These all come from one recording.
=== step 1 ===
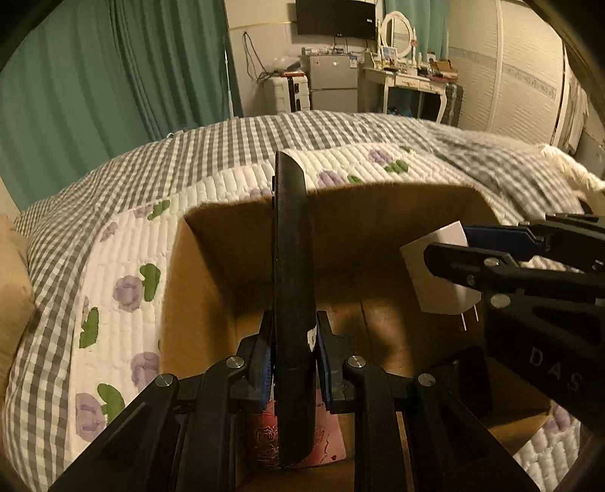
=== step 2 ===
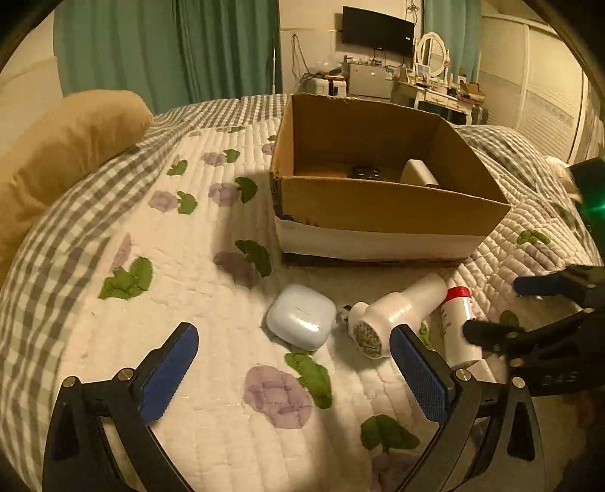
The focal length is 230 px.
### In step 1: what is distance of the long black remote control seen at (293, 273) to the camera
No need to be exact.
~4 inches

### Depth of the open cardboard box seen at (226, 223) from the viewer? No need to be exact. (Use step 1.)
~5 inches

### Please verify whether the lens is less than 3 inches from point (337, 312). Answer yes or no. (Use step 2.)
no

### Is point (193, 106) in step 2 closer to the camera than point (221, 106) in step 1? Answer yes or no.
yes

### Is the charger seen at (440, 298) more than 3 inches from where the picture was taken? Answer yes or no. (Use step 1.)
yes

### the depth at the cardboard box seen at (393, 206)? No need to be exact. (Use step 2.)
~6 inches

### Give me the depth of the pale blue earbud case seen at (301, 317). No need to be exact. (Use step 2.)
~6 inches

